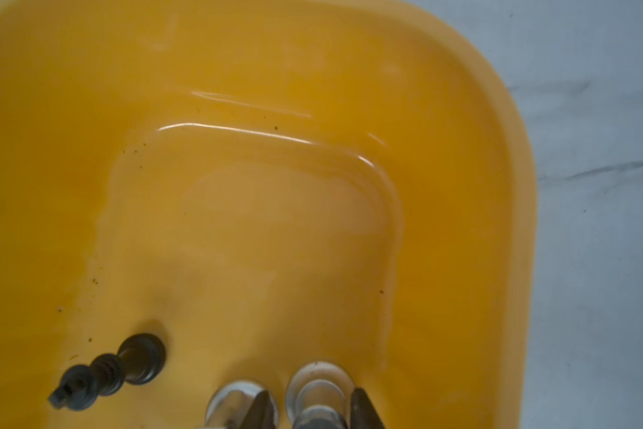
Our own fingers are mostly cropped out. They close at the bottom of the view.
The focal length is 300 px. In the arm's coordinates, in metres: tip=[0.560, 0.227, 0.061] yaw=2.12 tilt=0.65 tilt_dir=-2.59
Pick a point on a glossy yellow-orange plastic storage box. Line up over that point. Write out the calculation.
Glossy yellow-orange plastic storage box: pixel (228, 161)
Where the gripper would land: (311, 408)
Offset right in the picture ~ -0.039 m
Offset up in the picture ~ 0.091 m
Picture right, in the arm's axes = (cos(yaw), sin(yaw)) = (cos(2.12), sin(2.12)) = (-0.522, 0.853)
Picture up, in the arm's axes = (-sin(yaw), cos(yaw)) = (-0.853, -0.522)
Move = offset right * picture right + offset up * picture up = -0.039 * (-0.522, 0.853) + 0.091 * (-0.853, -0.522) = (-0.057, -0.081) m
Goal = tip + move = (0.560, 0.227) + (-0.057, -0.081) = (0.503, 0.146) m
Length of the move = sqrt((-0.057)**2 + (-0.081)**2) = 0.099 m
Lined up to begin with (within 0.02 m)? 0.099 >= 0.02, so no
